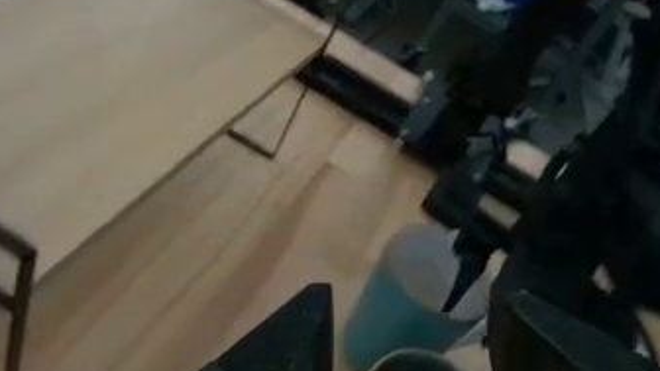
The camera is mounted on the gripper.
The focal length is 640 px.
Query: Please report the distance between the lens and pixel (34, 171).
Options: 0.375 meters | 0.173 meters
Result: 0.375 meters
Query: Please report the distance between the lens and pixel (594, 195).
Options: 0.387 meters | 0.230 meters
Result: 0.387 meters
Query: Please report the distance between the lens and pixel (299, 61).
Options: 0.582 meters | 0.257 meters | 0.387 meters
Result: 0.582 meters
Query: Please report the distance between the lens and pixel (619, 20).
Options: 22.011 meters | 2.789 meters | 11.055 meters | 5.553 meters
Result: 2.789 meters
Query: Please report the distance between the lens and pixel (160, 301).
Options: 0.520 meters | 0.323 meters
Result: 0.520 meters
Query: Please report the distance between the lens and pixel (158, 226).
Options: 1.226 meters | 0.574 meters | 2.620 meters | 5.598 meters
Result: 0.574 meters
